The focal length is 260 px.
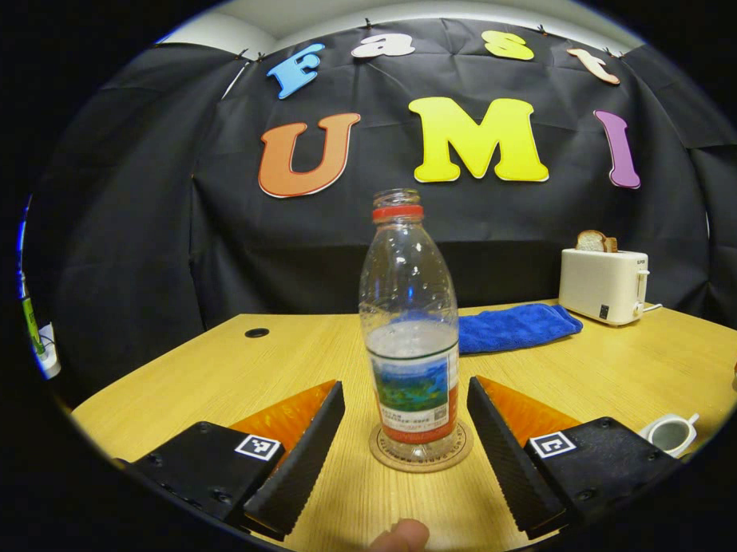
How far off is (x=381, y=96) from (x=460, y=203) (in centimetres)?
43.0

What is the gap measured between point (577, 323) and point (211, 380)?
586 mm

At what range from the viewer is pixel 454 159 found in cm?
50.6

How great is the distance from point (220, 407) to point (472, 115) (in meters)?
0.806

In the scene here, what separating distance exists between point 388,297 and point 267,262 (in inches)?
22.07

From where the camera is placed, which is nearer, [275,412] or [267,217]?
[275,412]

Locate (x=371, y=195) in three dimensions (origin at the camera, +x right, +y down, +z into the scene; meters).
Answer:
(0.003, -0.210, 0.553)

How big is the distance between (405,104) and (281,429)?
0.745m

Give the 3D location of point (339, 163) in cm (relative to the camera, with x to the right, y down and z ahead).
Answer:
(-8.1, -31.6, 57.0)

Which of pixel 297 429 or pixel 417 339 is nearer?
pixel 297 429

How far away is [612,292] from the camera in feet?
0.967

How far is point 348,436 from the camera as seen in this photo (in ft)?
0.596

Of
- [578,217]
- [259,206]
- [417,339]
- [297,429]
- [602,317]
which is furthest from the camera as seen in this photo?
[259,206]

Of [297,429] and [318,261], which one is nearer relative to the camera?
[297,429]

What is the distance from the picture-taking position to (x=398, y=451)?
0.468 ft

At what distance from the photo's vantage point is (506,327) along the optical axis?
0.350 meters

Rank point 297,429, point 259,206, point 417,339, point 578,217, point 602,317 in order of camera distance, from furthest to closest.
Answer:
point 259,206
point 578,217
point 602,317
point 417,339
point 297,429

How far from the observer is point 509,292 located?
0.534 metres

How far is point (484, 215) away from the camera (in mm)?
503

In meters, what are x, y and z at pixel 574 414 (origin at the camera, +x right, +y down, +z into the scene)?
(0.184, 0.151, 0.142)

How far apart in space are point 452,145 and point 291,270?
0.518 meters

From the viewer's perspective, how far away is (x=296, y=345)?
402mm

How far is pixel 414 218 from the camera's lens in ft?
0.424
